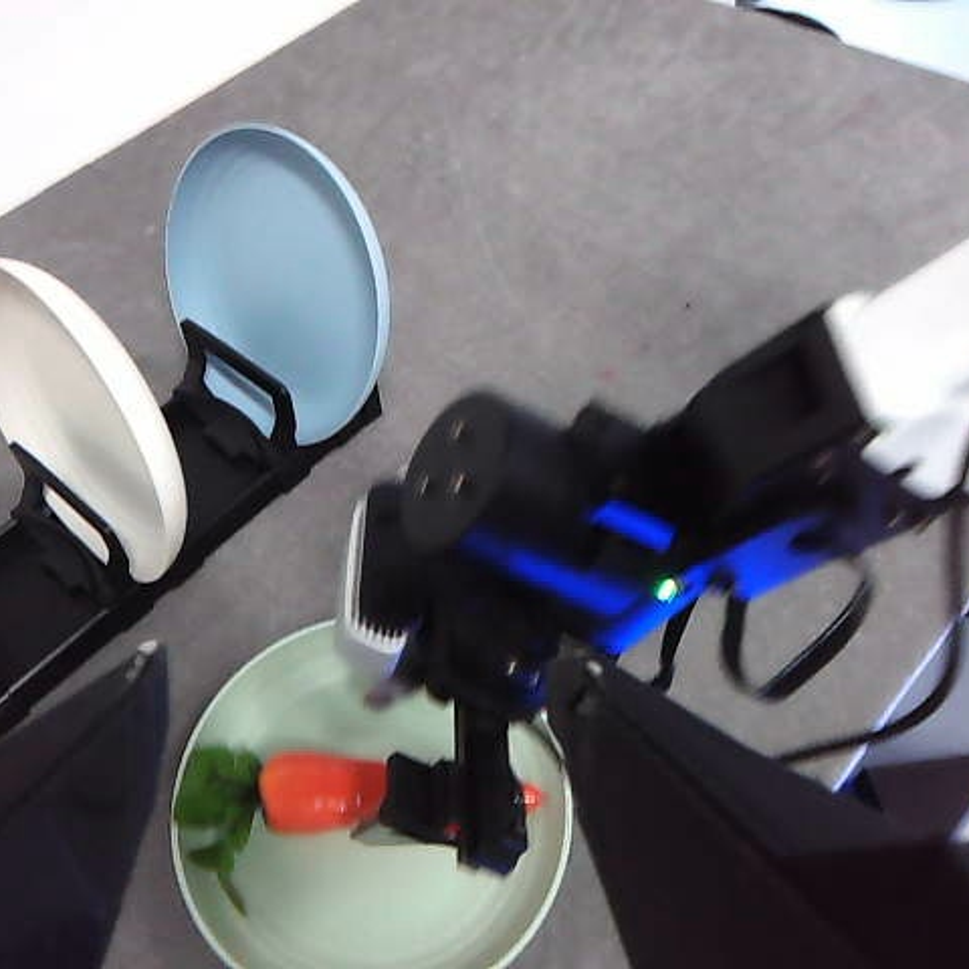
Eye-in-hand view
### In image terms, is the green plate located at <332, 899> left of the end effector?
yes

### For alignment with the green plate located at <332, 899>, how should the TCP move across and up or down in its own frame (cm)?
left: 1.5 cm, down: 27.9 cm

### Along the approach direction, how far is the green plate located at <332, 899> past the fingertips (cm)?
roughly 24.0 cm

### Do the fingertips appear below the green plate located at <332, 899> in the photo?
no

